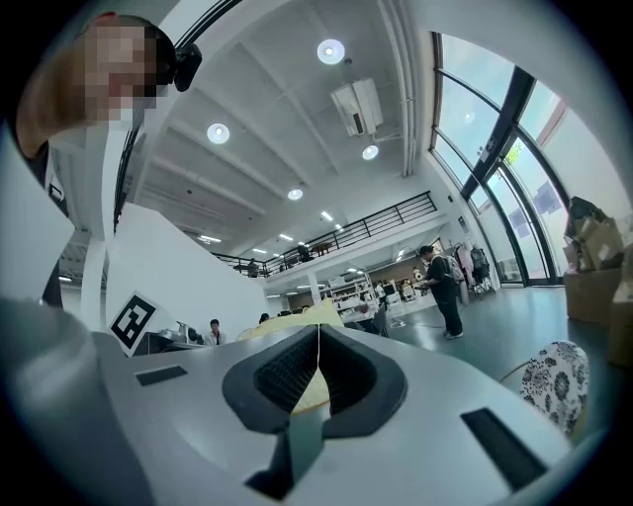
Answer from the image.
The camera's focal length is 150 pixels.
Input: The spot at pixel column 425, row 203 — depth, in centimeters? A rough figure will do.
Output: 432 centimeters from the camera.
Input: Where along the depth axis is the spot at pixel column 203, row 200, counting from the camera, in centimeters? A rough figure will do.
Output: Approximately 496 centimeters.
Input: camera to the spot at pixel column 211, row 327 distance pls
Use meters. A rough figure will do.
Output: About 2.13 meters from the camera.
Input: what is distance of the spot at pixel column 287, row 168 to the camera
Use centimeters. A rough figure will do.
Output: 500 centimeters, roughly.
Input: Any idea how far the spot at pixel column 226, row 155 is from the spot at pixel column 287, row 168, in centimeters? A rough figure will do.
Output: Straight line: 215 centimeters.
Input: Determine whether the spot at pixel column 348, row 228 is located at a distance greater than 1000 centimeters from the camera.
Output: No.
